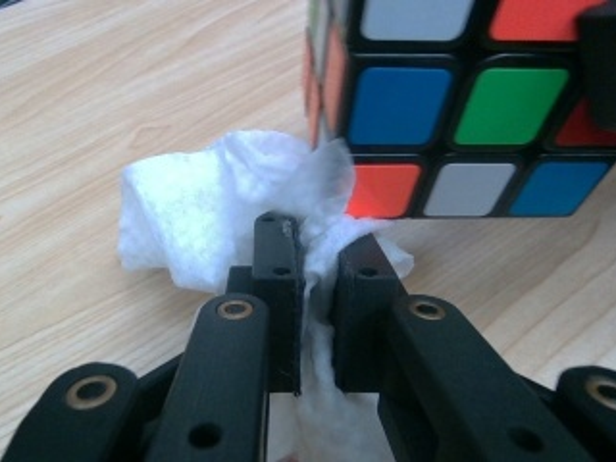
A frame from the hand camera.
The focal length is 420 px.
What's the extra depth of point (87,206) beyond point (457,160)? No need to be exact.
9 centimeters
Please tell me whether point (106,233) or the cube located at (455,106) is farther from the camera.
Point (106,233)
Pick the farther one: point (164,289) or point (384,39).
Point (164,289)
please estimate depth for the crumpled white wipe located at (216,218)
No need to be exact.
10 centimeters
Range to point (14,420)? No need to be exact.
12 centimeters
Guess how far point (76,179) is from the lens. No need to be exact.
18 centimeters
